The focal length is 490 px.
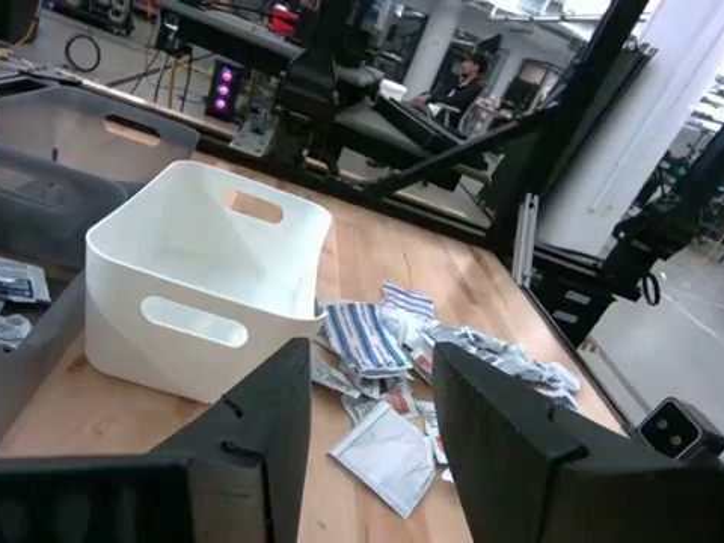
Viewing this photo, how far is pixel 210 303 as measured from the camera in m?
0.254

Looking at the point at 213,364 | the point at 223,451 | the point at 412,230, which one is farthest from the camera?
the point at 412,230

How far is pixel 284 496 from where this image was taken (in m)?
0.074

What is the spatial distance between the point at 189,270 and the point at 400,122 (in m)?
0.924

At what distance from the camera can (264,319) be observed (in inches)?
10.34

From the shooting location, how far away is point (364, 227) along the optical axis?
71.9cm

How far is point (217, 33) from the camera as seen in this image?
1.111m

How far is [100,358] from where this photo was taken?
0.284m

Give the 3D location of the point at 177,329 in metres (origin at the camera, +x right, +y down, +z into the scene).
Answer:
(-0.104, 0.033, 0.267)

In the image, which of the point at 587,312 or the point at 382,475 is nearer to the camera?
the point at 382,475

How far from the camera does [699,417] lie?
1.437 feet

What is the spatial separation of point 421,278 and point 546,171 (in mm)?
321

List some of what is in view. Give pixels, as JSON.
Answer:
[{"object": "dish", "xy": [208, 279]}]

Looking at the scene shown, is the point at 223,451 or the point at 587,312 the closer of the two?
the point at 223,451

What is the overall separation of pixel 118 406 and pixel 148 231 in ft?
0.471

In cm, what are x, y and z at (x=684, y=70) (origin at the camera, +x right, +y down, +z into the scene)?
(207.4, -130.0, 326.5)

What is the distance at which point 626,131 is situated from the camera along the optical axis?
11.503 ft

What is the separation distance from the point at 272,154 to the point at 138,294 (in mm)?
550
